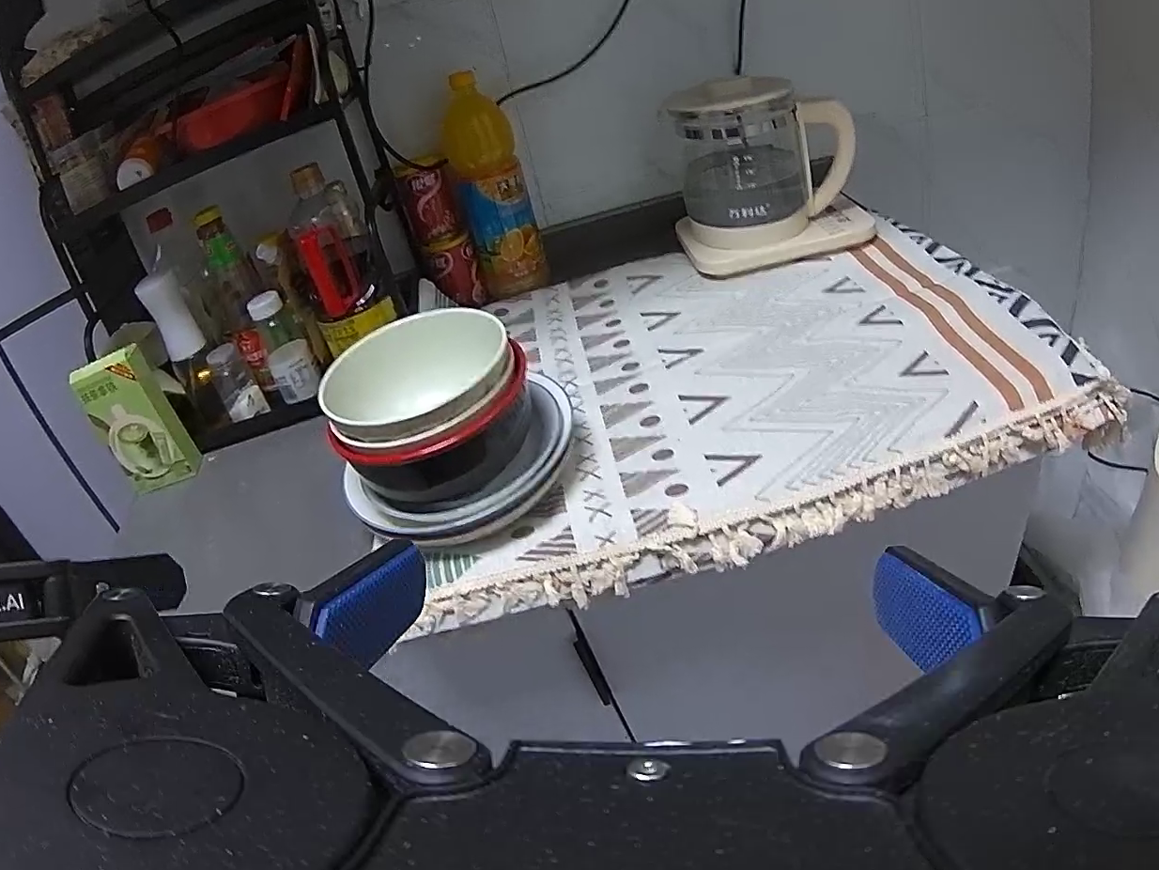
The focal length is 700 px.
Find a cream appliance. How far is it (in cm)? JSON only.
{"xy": [754, 202], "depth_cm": 74.6}
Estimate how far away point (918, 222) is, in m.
1.037
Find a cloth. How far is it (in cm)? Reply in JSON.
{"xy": [749, 414], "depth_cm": 58.4}
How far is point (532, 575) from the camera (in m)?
0.493
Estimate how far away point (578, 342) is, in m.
0.735
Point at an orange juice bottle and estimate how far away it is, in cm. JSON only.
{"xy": [477, 130], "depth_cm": 73.6}
